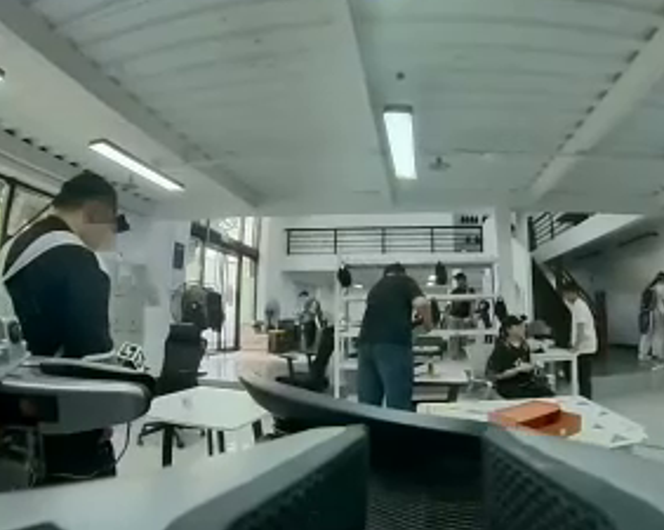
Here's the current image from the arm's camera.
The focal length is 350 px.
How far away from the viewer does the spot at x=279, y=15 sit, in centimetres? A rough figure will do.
189 cm
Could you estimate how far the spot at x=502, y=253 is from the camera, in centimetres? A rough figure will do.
416 cm
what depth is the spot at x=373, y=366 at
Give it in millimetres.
2733 mm
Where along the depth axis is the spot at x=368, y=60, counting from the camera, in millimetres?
2232 mm
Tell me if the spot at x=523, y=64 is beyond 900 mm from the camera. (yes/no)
yes
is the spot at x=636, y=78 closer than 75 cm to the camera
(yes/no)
no
